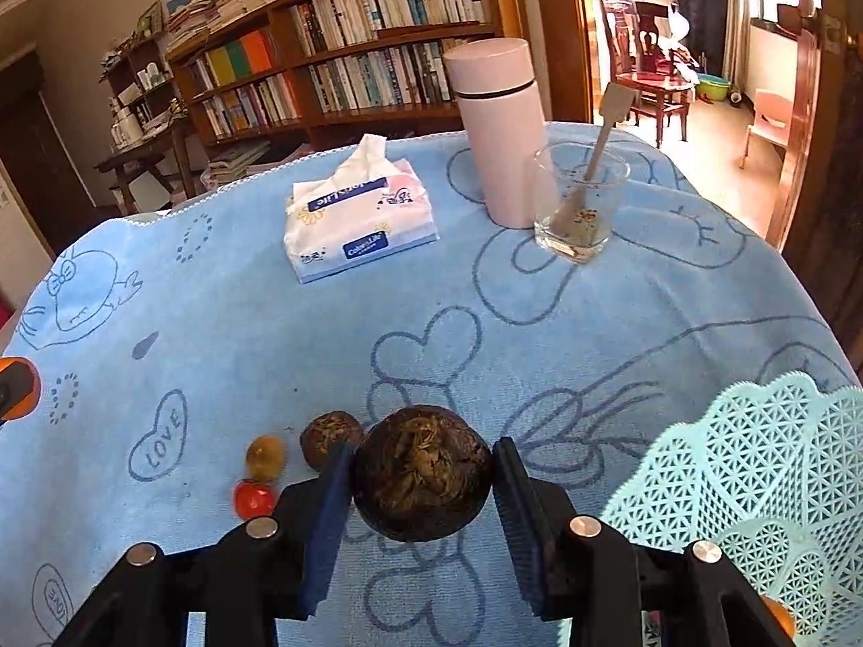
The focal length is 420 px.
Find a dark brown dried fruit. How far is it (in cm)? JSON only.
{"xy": [423, 474], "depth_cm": 10.6}
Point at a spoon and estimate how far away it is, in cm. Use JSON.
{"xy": [599, 150], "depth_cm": 28.3}
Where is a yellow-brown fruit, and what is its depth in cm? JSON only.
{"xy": [266, 457], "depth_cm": 22.9}
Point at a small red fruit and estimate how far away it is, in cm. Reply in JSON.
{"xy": [253, 499], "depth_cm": 20.9}
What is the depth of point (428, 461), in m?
0.108
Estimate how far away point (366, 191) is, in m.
0.333
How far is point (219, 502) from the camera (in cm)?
23.2
